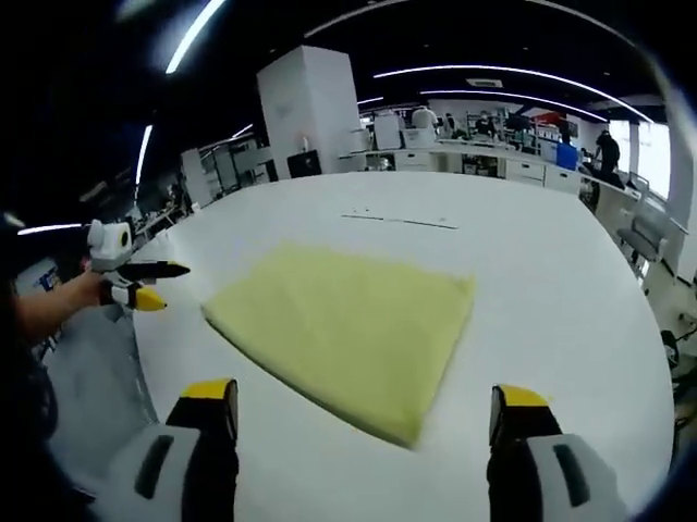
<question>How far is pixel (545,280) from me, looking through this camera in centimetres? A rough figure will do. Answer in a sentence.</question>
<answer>Pixel (545,280) appears at a camera distance of 26cm.</answer>
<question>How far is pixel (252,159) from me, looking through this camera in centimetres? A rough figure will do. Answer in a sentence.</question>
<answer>Pixel (252,159) appears at a camera distance of 503cm.</answer>
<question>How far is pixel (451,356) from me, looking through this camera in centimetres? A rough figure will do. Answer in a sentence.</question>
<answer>Pixel (451,356) appears at a camera distance of 21cm.</answer>
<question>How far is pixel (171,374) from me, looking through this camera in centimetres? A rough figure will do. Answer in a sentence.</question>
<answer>Pixel (171,374) appears at a camera distance of 23cm.</answer>
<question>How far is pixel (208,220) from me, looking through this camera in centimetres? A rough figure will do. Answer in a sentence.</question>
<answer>Pixel (208,220) appears at a camera distance of 99cm.</answer>
